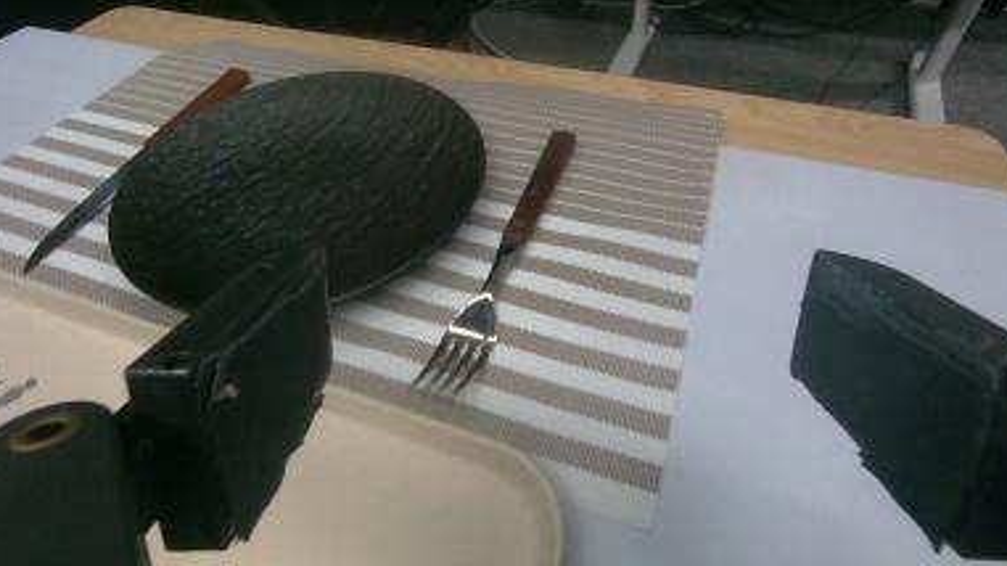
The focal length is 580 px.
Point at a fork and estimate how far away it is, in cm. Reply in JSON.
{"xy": [461, 358], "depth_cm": 26.4}
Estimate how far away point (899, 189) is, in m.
0.330
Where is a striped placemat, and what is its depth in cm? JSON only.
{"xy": [572, 395], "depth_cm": 25.0}
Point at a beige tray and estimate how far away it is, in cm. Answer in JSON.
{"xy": [405, 493], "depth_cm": 22.2}
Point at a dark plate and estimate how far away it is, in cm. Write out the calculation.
Position in the image: (331, 162)
Opposite edges: (118, 194), (483, 181)
Size in pixels = sqrt((483 - 118)^2 + (194 - 181)^2) = 365 px
Actual size: about 20.5 cm
Depth = focal length * actual size / size in pixels = 580 * 20.5 / 365 = 32.6 cm
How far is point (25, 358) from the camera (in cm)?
27.2
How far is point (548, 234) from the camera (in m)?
0.317
